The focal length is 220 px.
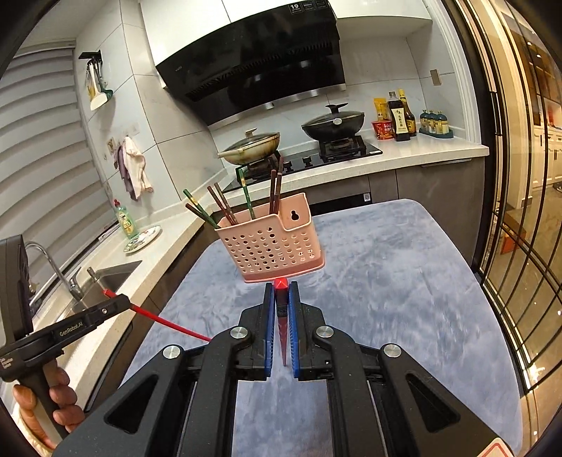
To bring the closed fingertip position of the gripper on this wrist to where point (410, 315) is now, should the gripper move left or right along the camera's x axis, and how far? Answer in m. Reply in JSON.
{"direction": "right", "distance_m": 0.188}

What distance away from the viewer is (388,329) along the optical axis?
0.265 meters

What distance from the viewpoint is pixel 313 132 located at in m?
0.923

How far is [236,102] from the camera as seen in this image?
1.081 metres

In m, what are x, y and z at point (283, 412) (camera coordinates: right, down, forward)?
(0.001, 0.226, 0.211)

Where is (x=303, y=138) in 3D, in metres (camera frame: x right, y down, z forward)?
(0.130, -0.612, 1.263)

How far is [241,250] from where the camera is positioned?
0.434m

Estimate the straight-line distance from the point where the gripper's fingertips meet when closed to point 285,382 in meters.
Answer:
0.205

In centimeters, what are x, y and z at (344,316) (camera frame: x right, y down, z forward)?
(9.7, 12.6, 31.7)

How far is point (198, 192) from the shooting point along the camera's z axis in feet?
3.488

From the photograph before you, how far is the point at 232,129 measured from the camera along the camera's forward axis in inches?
50.22

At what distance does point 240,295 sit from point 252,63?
102.7 cm

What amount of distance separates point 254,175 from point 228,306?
77.7 cm

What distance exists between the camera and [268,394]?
0.795ft

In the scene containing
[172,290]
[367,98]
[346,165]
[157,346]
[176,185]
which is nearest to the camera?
[157,346]

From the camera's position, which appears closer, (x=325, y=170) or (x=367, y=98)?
(x=325, y=170)

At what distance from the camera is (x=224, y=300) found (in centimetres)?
44.8

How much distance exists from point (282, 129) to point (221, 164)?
1.572 feet

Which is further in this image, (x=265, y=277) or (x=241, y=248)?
(x=265, y=277)

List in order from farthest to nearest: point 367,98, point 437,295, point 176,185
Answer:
point 367,98 → point 176,185 → point 437,295

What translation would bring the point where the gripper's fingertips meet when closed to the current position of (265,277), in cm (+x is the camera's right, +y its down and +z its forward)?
(-3.8, 5.3, 33.3)

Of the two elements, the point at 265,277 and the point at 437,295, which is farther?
the point at 265,277

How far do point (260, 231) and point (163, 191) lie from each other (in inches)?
30.13

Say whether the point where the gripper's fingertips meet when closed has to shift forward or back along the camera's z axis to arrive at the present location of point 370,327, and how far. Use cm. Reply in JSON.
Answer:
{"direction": "forward", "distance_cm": 15.1}

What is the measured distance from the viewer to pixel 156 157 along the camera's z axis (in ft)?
2.711

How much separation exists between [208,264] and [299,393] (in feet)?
1.526

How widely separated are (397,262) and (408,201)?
0.864 feet
